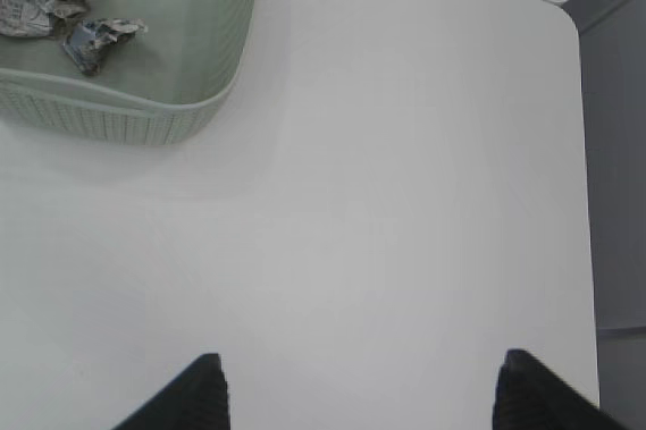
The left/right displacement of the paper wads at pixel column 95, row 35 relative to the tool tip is 0.150 m left.
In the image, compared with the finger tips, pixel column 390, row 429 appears lower.
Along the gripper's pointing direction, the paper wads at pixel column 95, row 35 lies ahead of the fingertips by 0.256 m.
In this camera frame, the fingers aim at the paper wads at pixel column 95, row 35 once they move up.
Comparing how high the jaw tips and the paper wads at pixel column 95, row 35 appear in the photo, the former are lower.
